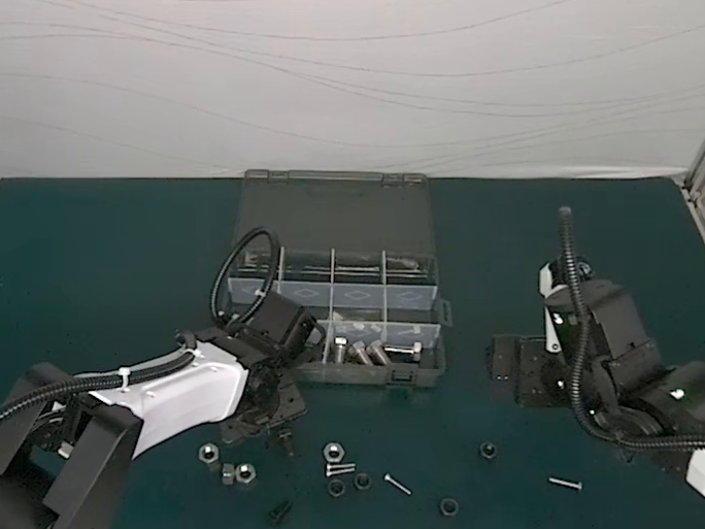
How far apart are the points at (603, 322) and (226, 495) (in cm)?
51.6
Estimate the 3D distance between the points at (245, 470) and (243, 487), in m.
0.019
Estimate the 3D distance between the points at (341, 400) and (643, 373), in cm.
47.3
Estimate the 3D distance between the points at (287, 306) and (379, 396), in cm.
28.7
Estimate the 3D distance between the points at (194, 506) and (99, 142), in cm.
61.3
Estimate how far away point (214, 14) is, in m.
1.046
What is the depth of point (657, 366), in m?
0.620
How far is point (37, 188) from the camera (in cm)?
125.0
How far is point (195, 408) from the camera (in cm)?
62.1
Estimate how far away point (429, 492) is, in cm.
91.2
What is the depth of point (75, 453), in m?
0.537
